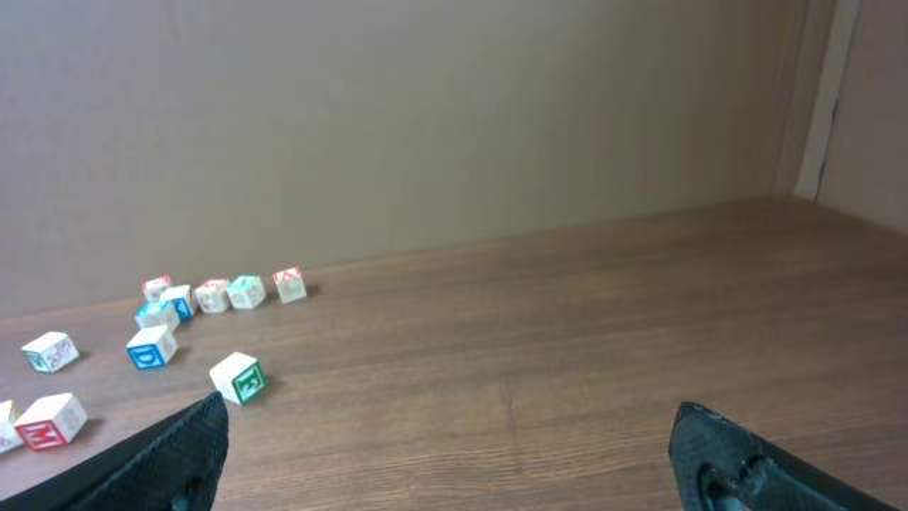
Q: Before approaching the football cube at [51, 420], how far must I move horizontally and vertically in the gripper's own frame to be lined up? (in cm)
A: The sideways and vertical offset from the gripper's axis to the football cube at [51, 420] is 32.3 cm left and 20.5 cm down.
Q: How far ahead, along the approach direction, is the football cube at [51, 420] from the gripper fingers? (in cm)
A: Along the tool axis, the football cube at [51, 420] sits beyond the tool tip by 20.5 cm.
